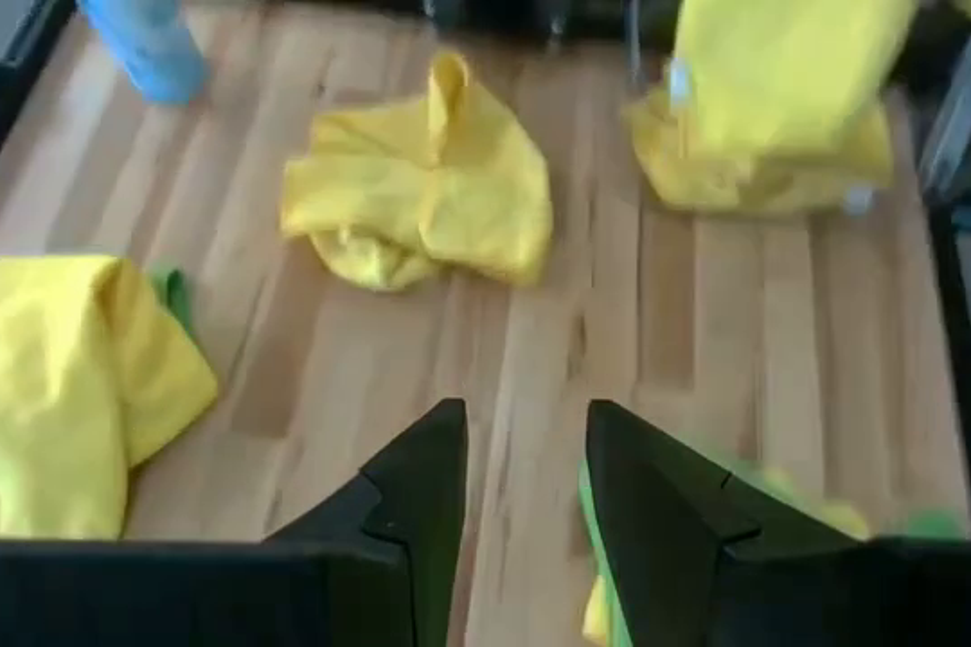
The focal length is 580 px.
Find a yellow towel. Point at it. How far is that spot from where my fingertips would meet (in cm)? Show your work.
Where the fingertips would meet: at (534, 430), depth ~ 11.0 cm
Yellow towel: at (418, 182), depth ~ 42.6 cm
Ahead = object depth - fingertip depth = 42.6 - 11.0 = 31.6 cm
Right of the fingertips ~ -5.6 cm
Down from the fingertips ~ -12.6 cm
Straight-line distance = sqrt(ahead**2 + right**2 + down**2) = sqrt(31.6**2 + (-5.6)**2 + (-12.6)**2) = 34.5 cm
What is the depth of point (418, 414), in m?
0.389
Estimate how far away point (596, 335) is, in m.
0.413
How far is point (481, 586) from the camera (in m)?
0.352
